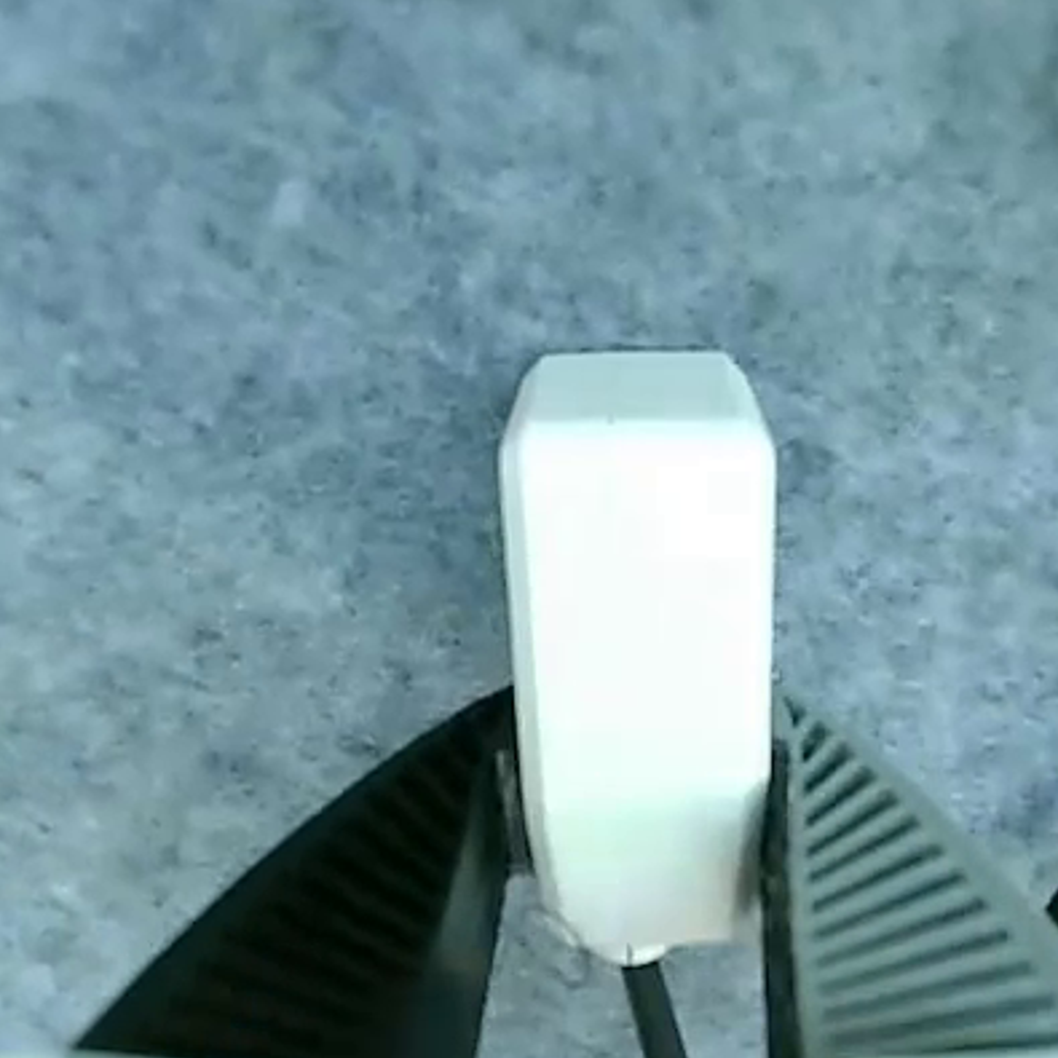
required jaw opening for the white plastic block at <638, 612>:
22 millimetres.
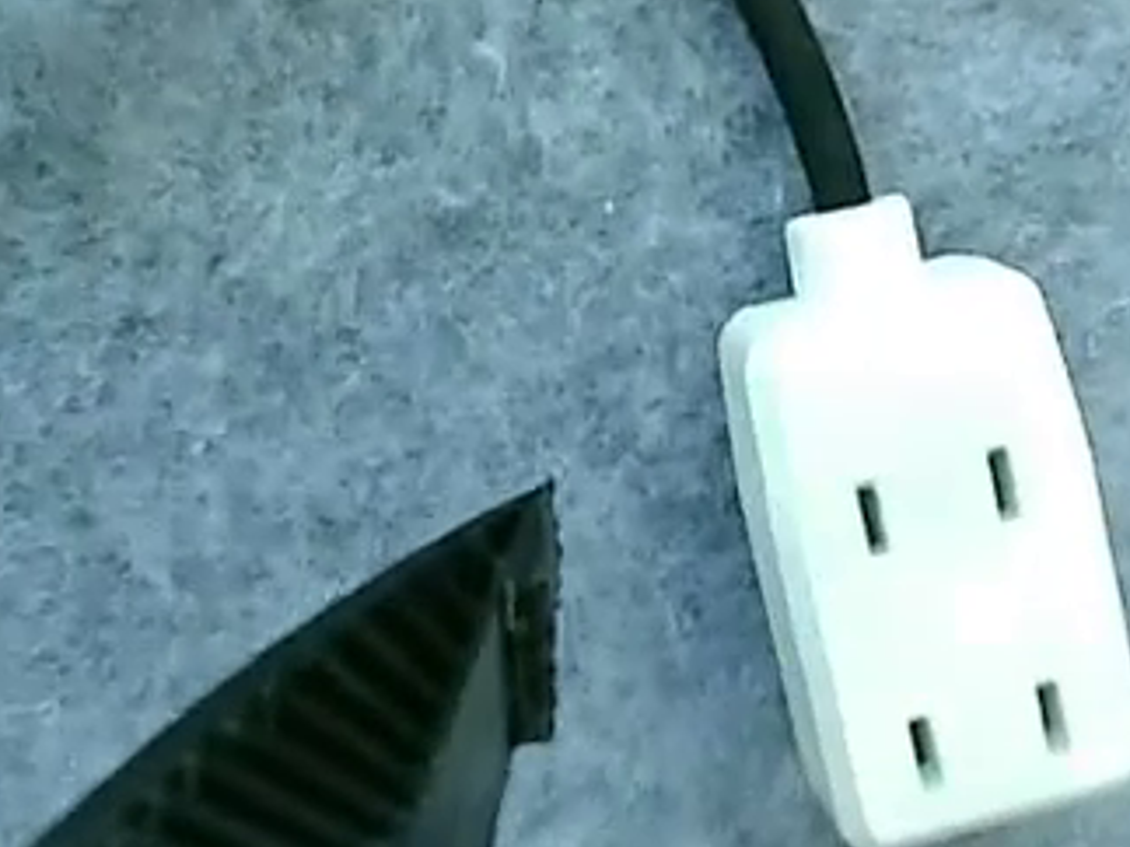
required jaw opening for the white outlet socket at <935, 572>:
33 millimetres.
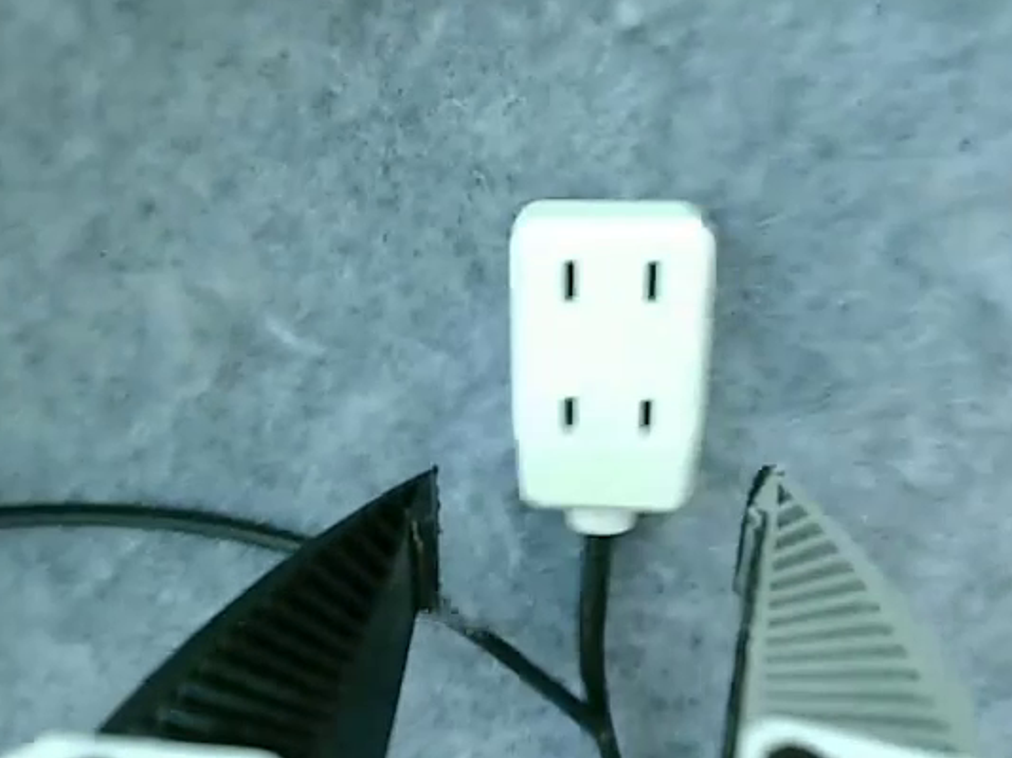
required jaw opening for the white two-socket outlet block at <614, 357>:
31 millimetres.
